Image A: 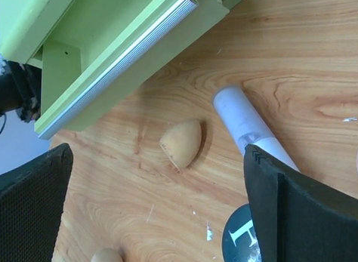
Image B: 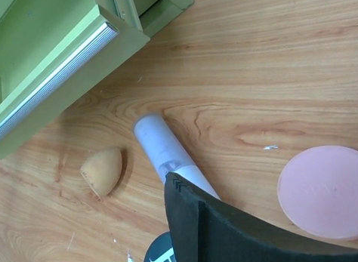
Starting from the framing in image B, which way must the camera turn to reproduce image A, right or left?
Left
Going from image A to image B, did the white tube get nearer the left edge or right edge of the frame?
Left edge
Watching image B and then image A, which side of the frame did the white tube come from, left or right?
Left
